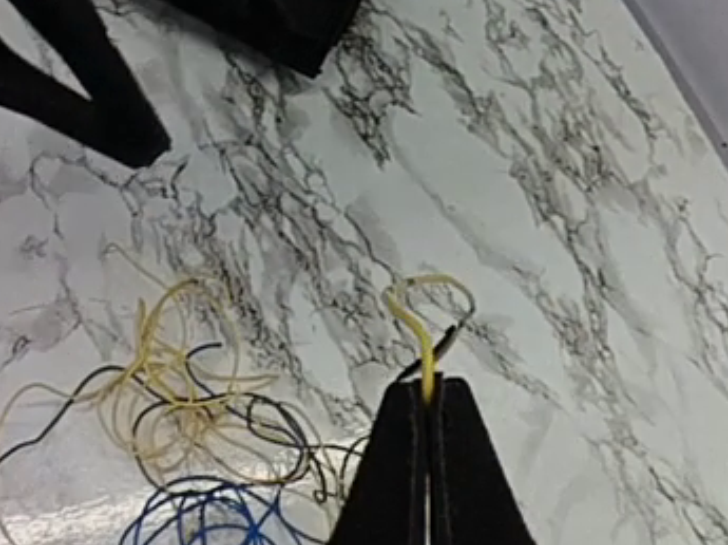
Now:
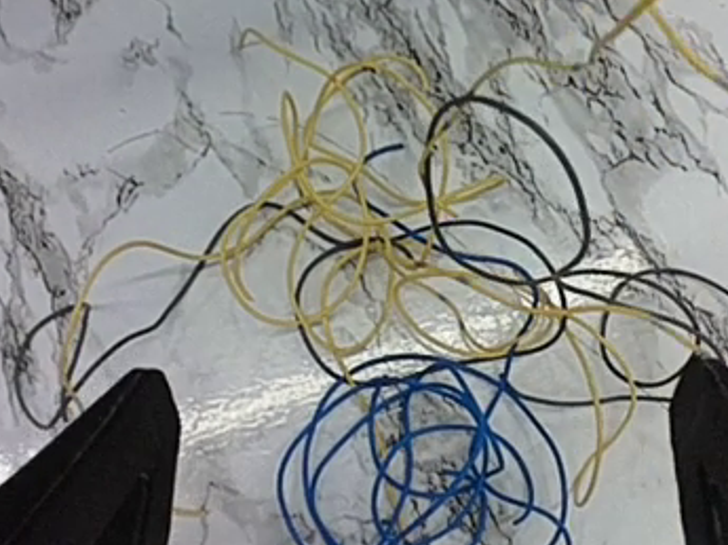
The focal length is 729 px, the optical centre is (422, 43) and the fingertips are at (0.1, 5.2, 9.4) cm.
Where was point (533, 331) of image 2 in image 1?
[292, 471]
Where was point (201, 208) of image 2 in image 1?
[72, 363]
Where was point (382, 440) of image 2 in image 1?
[186, 532]
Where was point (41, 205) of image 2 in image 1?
out of view
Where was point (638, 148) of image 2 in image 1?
[378, 354]
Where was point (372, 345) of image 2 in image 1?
[182, 467]
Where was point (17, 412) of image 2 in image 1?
out of view
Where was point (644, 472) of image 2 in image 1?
out of view
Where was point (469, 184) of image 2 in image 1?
[255, 369]
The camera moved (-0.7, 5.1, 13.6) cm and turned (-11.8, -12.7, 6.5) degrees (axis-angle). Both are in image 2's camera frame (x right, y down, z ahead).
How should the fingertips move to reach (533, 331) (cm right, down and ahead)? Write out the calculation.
Same point in image 1: (292, 471)
Lens distortion: too large to triangulate
Depth ≈ 25.6 cm
Right of the camera ≈ 4.2 cm
Down from the camera ≈ 10.8 cm
Offset = (right, down, depth) - fingertips = (4.2, 10.8, 25.6) - (0.1, 5.2, 9.4) = (4.1, 5.6, 16.2) cm
Would closing now pinch that exact spot? no
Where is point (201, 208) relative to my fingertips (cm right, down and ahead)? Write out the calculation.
Same point in image 1: (72, 363)
Lens distortion: too large to triangulate
Depth ≈ 26.5 cm
Right of the camera ≈ -8.4 cm
Down from the camera ≈ 6.3 cm
Offset = (right, down, depth) - fingertips = (-8.4, 6.3, 26.5) - (0.1, 5.2, 9.4) = (-8.5, 1.1, 17.1) cm
Would closing now pinch that exact spot? no
